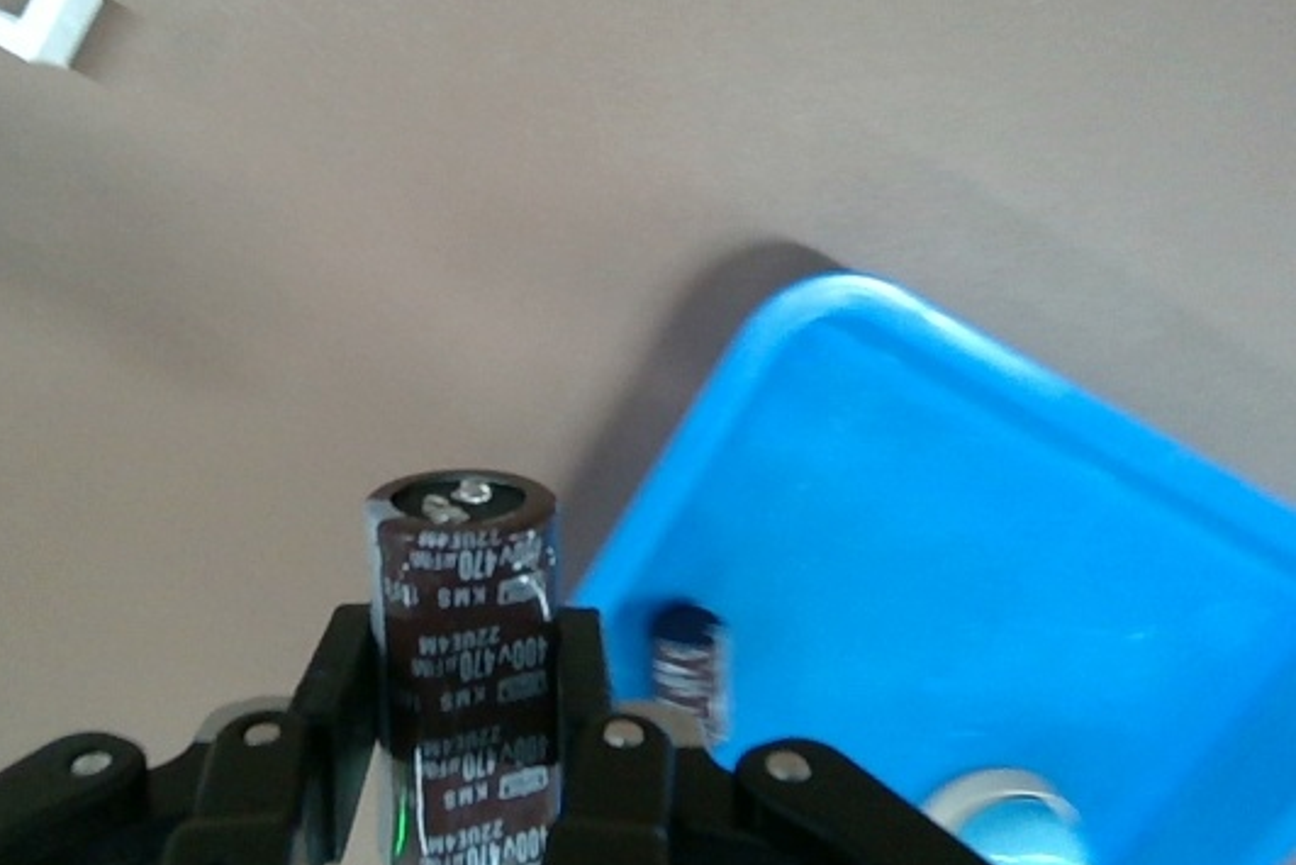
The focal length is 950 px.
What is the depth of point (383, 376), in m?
0.329
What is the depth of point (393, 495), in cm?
14.6
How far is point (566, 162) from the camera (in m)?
0.311
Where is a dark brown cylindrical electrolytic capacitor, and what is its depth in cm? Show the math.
Location: (464, 600)
Edge pixels: (386, 690), (553, 683)
Apparent size = sqrt((553 - 386)**2 + (690 - 683)**2) = 167 px
True size ~ 2.5 cm
Depth = focal length * true size / apparent size = 950 * 2.5 / 167 = 14.2 cm
